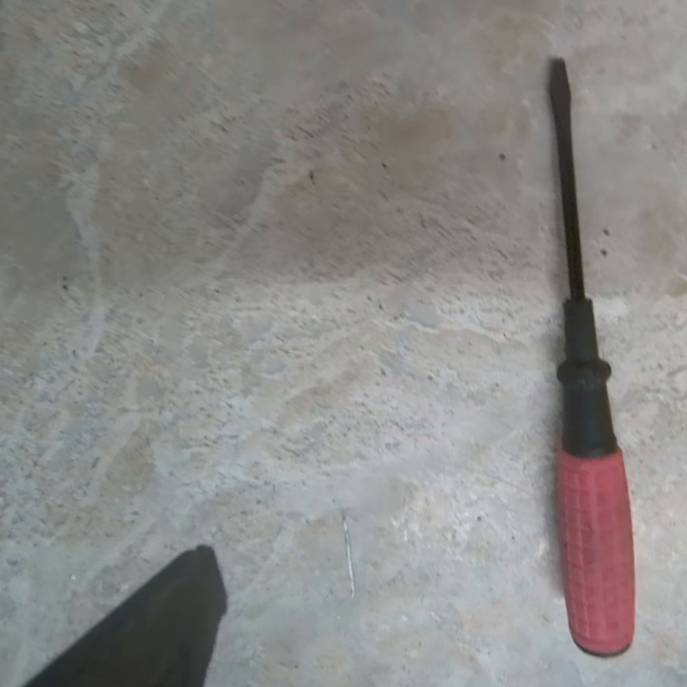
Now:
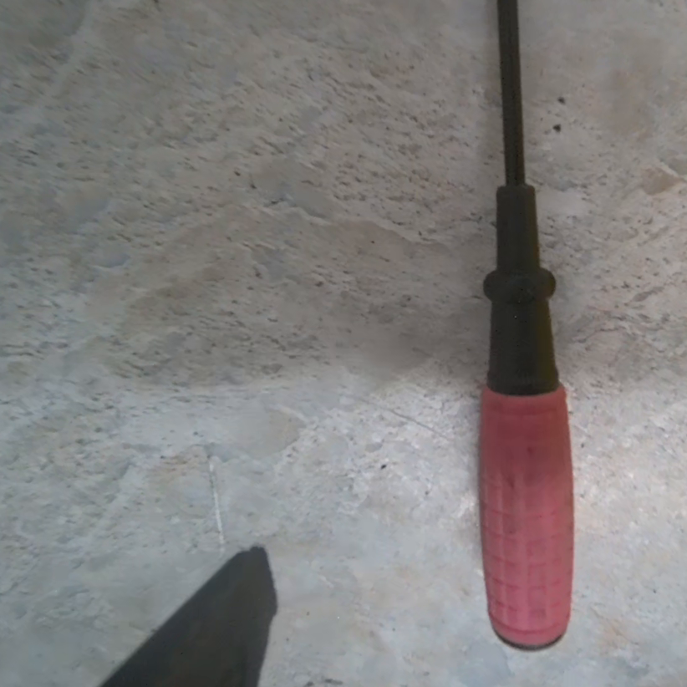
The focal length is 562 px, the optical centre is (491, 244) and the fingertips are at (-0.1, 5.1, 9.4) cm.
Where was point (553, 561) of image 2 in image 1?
[622, 584]
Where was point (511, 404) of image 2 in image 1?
[582, 461]
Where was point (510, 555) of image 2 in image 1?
[589, 581]
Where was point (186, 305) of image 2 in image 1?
[329, 400]
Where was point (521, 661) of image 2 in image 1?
[591, 674]
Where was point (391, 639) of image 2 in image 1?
[487, 662]
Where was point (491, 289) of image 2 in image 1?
[563, 374]
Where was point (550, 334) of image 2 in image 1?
[609, 406]
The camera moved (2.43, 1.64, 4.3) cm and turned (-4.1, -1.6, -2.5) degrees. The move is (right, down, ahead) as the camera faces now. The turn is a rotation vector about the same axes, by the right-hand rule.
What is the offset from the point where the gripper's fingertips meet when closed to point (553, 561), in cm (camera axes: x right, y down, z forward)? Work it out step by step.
Same point in image 1: (622, 584)
Lens distortion: small
Corrected for the turn = (622, 584) rotated by (4.1, 1.6, 2.5) degrees = (619, 539)
Disparity in x = 619 - 553 = 66 px
Pixels from centre = 619 - 491 = 128 px
Depth = (focal length · move right - pixels from centre · move ahead) / disparity = (562 · 2.43 - 128 · 4.3) / 66 = (1365.66 - 550.4) / 66 = 815.26 / 66 = 12.4 cm
Right of the camera ≈ 1.4 cm
Down from the camera ≈ 6.5 cm
From the fingertips = (right, down, depth) - fingertips = (1.4, 6.5, 12.4) - (-0.1, 5.1, 9.4) = (1.5, 1.4, 3.0) cm
Would the fingertips close on that exact spot? no
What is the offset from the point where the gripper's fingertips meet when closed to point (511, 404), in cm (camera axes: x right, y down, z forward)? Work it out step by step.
Same point in image 1: (582, 461)
Lens distortion: small
Corrected for the turn = (582, 461) rotated by (4.1, 1.6, 2.5) degrees = (587, 421)
Disparity in x = 587 - 511 = 76 px
Pixels from centre = 587 - 491 = 96 px
Depth = (focal length · move right - pixels from centre · move ahead) / disparity = (562 · 2.43 - 96 · 4.3) / 76 = (1365.66 - 412.8) / 76 = 952.86 / 76 = 12.5 cm
Right of the camera ≈ 0.4 cm
Down from the camera ≈ 3.4 cm
From the fingertips = (right, down, depth) - fingertips = (0.4, 3.4, 12.5) - (-0.1, 5.1, 9.4) = (0.5, -1.7, 3.1) cm
Would the fingertips close on that exact spot? no
